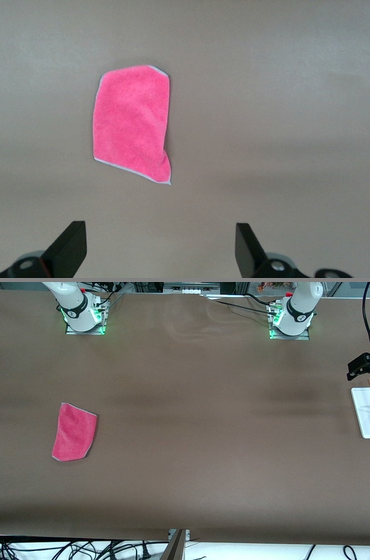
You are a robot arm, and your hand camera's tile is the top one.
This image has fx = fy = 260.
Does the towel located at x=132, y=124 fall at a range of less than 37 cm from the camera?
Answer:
no
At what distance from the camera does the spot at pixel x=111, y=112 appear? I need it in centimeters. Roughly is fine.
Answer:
Maybe 55 cm.
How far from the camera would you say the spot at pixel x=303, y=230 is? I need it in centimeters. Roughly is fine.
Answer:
Looks like 63 cm.
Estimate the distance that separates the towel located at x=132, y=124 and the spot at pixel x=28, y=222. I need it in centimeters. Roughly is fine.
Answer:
Around 35 cm.
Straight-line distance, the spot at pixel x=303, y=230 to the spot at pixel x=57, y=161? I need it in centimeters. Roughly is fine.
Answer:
My estimate is 61 cm.
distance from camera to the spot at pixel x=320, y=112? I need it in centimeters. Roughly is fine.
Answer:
The camera is 58 cm from the spot at pixel x=320, y=112.
